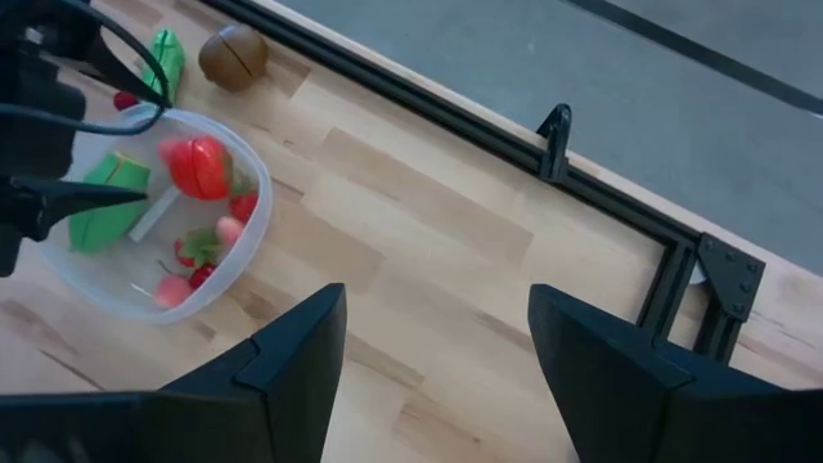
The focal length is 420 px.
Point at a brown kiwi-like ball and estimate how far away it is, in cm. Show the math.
Location: (233, 57)
Edge pixels: (208, 80), (260, 36)
Size in the image = √((260 - 208)² + (80 - 36)²) = 68 px
Physical size ≈ 6.5 cm
Distance = focal length · physical size / size in the image = 420 · 6.5 / 68 = 40.1 cm
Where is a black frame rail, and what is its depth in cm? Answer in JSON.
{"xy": [733, 269], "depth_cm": 36.5}
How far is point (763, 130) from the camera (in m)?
1.346
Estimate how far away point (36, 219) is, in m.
0.240
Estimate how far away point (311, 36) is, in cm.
42.2
